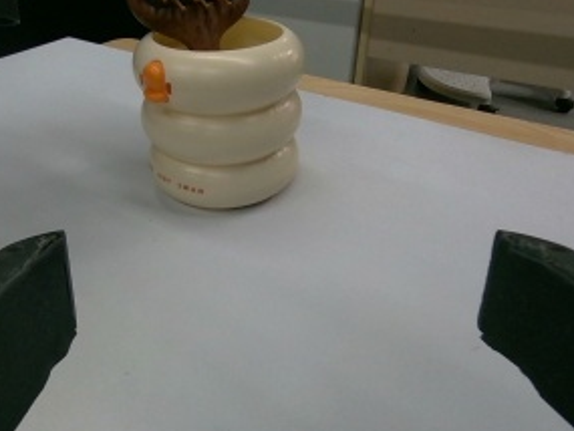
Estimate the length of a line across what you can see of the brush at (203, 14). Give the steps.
True size ≈ 6.5 cm
Edge pixels: (133, 14), (242, 14)
Apparent size = 242 - 133 = 109 px
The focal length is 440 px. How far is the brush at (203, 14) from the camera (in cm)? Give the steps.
Depth = focal length * true size / apparent size = 440 * 6.5 / 109 = 26.2 cm
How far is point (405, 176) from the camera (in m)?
0.313
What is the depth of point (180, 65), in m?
0.228
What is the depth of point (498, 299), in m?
0.087
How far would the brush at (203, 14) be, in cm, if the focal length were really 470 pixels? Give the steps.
Depth = focal length * true size / apparent size = 470 * 6.5 / 109 = 28.0 cm
